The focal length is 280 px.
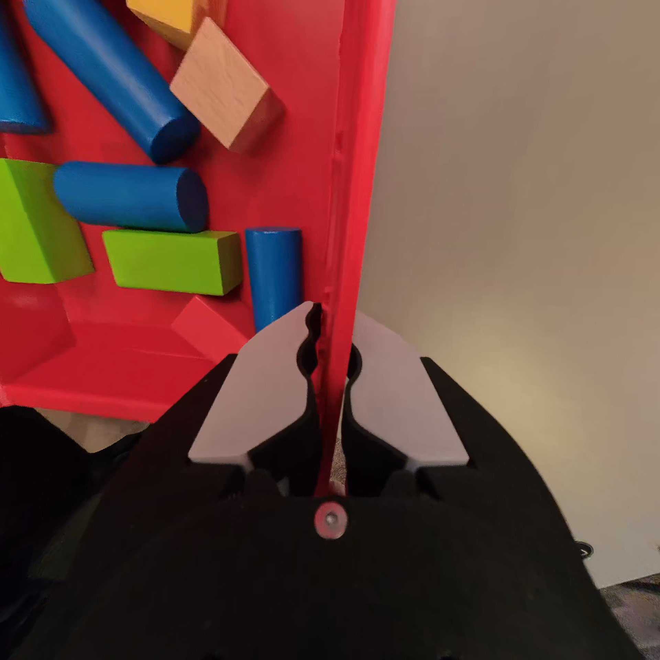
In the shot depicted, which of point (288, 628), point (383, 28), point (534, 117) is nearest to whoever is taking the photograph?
point (288, 628)

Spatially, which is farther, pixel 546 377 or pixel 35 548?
pixel 35 548

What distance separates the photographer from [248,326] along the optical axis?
0.167 m

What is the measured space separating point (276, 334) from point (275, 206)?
0.091 metres

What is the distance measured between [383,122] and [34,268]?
0.664ft

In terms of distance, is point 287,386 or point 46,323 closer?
point 287,386

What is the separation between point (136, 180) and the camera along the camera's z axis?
13.5 centimetres

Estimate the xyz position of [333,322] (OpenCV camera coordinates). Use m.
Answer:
(0.001, -0.003, 0.095)

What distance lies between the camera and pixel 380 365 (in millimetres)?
90

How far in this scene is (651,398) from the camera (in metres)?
0.189

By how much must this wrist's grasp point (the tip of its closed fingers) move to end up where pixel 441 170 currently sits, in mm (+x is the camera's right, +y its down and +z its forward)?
(58, -73, 1)

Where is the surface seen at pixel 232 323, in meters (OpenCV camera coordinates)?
(-0.058, -0.004, 0.164)

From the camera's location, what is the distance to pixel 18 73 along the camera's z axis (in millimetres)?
129

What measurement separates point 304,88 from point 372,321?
0.122m

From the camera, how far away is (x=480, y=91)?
129 millimetres

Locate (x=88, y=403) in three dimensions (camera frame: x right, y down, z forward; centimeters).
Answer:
(-14.6, 4.4, 16.7)

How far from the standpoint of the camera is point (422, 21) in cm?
12.1

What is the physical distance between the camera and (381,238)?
6.37 inches

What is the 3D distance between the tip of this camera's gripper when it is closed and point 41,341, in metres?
0.193

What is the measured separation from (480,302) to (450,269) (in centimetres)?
3.0

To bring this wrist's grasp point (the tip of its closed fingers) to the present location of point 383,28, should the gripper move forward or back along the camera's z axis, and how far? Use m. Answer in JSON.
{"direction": "back", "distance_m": 0.080}

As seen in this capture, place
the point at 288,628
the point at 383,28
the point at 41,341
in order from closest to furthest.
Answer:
the point at 288,628 → the point at 383,28 → the point at 41,341

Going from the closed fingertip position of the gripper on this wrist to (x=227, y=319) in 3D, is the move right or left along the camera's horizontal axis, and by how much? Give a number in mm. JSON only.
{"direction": "left", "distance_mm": 61}

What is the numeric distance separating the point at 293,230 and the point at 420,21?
105 millimetres

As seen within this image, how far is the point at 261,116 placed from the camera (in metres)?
0.129

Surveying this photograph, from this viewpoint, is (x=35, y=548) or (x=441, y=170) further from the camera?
(x=35, y=548)

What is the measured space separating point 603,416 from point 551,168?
0.178 m
